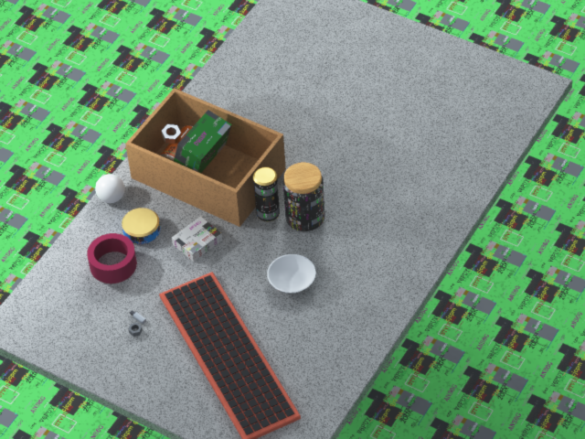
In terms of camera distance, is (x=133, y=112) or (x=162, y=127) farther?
(x=133, y=112)

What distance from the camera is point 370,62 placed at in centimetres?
449.4

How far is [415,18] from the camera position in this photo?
18.311 ft

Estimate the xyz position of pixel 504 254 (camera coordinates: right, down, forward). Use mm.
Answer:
(573, 95, 4987)

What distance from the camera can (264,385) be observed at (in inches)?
152.87

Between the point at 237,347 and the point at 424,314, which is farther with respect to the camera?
the point at 424,314

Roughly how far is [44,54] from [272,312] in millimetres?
1825

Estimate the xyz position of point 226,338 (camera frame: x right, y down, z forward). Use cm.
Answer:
(-14.2, 25.6, 396.1)

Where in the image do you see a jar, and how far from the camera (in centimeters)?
(303, 197), 406.4 centimeters

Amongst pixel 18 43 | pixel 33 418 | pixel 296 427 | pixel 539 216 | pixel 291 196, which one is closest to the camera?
pixel 296 427

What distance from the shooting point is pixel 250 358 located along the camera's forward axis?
3.924m

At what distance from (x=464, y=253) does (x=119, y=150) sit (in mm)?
1050

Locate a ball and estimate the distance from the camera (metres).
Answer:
[110, 188], 4.193 metres

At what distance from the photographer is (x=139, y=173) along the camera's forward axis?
4.253m

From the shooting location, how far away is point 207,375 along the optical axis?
390.6 cm

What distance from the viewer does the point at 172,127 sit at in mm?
4249

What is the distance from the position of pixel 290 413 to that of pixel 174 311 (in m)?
0.375

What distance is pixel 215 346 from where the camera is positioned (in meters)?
3.950

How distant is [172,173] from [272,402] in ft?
2.067
